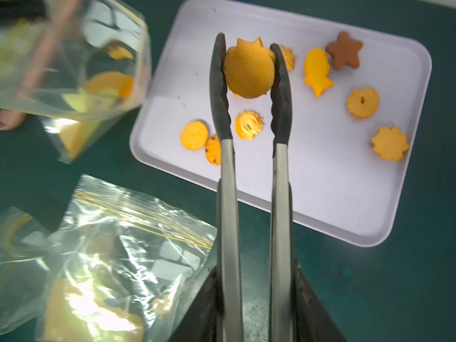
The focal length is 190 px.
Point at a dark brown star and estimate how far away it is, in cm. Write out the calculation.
Position in the image: (344, 49)
Endpoints: (340, 69), (346, 32)
Span in the image = sqrt((346 - 340)^2 + (69 - 32)^2) = 37 px
True span ≈ 5.1 cm
Depth = focal length * true span / span in the image = 190 * 5.1 / 37 = 26.2 cm
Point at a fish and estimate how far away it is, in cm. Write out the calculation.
Position in the image: (317, 70)
Endpoints: (313, 48), (321, 94)
Span in the image = sqrt((321 - 313)^2 + (94 - 48)^2) = 47 px
True span ≈ 6.2 cm
Depth = focal length * true span / span in the image = 190 * 6.2 / 47 = 25.1 cm
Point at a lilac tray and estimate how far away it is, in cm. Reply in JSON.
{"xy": [344, 180], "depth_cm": 26.1}
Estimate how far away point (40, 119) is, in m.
0.338
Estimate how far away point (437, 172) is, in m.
0.250
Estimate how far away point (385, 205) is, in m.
0.251
